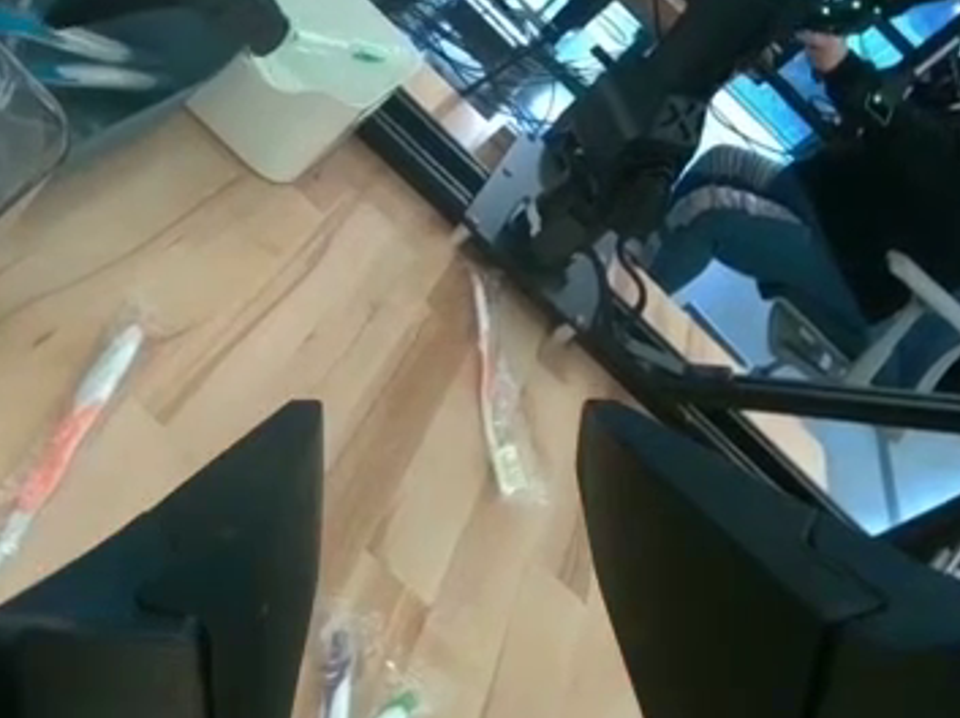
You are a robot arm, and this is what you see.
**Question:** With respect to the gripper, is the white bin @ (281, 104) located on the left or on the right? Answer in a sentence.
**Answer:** It's left for the white bin.

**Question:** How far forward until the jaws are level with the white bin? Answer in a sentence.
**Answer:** The white bin is 43.0 centimeters ahead.

